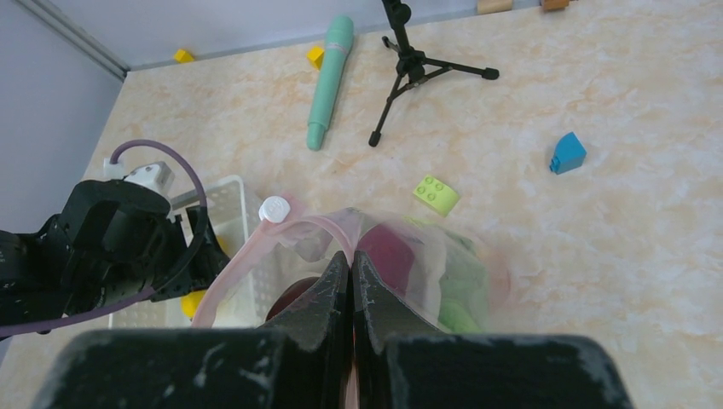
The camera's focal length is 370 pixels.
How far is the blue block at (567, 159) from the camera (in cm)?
42.1
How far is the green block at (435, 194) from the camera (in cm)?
46.0
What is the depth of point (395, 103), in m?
0.550
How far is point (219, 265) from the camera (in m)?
0.441
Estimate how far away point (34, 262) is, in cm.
28.5
